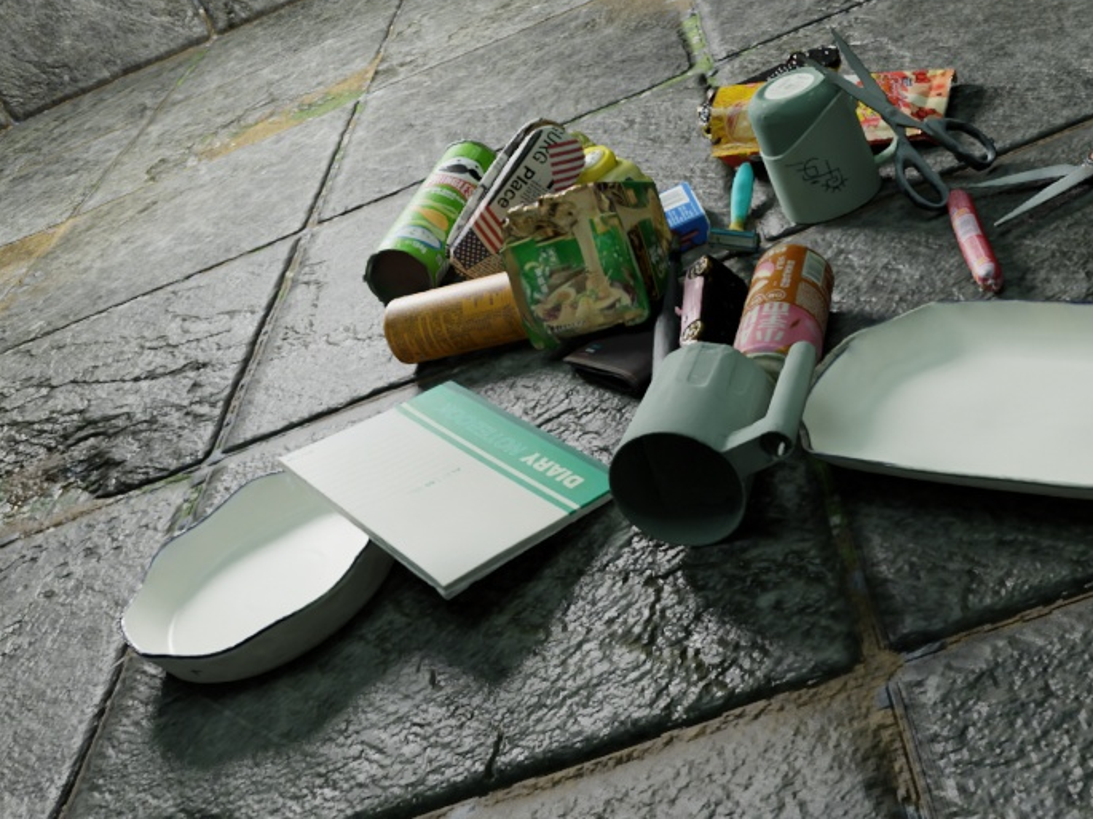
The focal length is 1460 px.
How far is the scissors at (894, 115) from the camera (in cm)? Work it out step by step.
Edges: (833, 44), (996, 156)
True size across the view: about 15.4 cm
Size in pixels = sqrt((996 - 833)^2 + (156 - 44)^2) = 198 px
Depth = focal length * true size / size in pixels = 1460 * 15.4 / 198 = 113.6 cm
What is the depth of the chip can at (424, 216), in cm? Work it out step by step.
Edges: (488, 146), (382, 304)
True size across the view: about 18.7 cm
Size in pixels = sqrt((488 - 382)^2 + (304 - 146)^2) = 190 px
Depth = focal length * true size / size in pixels = 1460 * 18.7 / 190 = 143.7 cm
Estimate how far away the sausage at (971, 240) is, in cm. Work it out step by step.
Edges: (951, 189), (995, 293)
True size across the view: about 8.0 cm
Size in pixels = sqrt((995 - 951)^2 + (293 - 189)^2) = 113 px
Depth = focal length * true size / size in pixels = 1460 * 8.0 / 113 = 103.4 cm
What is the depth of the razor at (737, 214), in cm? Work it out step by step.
Edges: (742, 162), (749, 252)
True size across the view: about 7.6 cm
Size in pixels = sqrt((749 - 742)^2 + (252 - 162)^2) = 90 px
Depth = focal length * true size / size in pixels = 1460 * 7.6 / 90 = 123.3 cm
